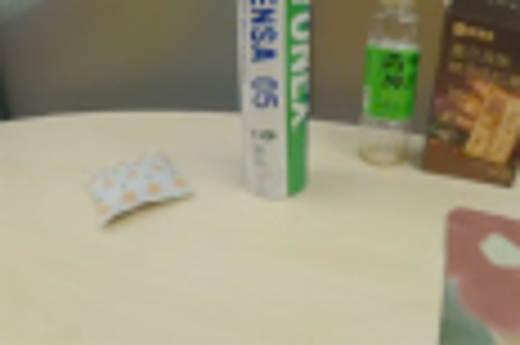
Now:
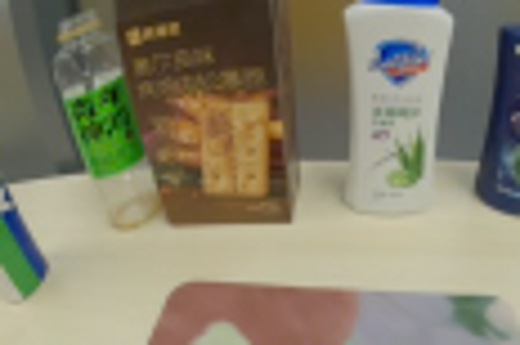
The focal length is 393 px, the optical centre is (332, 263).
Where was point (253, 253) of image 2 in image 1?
[494, 200]
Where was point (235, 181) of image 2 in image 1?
[489, 149]
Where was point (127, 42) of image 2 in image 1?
[452, 30]
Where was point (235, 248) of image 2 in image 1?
[481, 195]
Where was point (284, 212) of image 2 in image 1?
[509, 180]
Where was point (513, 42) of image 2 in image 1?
out of view
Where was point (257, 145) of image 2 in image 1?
[513, 129]
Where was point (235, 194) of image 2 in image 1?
[484, 158]
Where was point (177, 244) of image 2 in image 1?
[434, 184]
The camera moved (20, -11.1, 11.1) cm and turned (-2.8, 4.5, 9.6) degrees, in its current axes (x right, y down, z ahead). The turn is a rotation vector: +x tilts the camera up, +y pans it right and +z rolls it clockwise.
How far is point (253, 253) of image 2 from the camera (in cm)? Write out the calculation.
Same point in image 1: (494, 200)
Lens distortion: too large to triangulate
Depth by eye: about 31.6 cm
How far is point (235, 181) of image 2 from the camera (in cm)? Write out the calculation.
Same point in image 1: (489, 149)
Lens distortion: too large to triangulate
Depth by eye: about 30.9 cm
